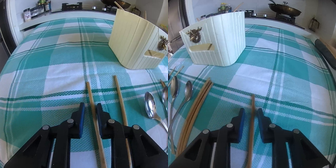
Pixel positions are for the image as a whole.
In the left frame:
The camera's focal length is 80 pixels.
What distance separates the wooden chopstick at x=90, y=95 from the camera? About 0.13 metres from the camera.
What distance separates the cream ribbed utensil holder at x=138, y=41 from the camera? About 0.11 metres from the camera.
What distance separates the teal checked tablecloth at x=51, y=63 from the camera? About 0.17 metres from the camera.
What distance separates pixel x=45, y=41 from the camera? About 0.23 metres from the camera.
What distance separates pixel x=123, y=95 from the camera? About 0.14 metres from the camera.
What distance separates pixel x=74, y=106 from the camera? About 0.12 metres from the camera.
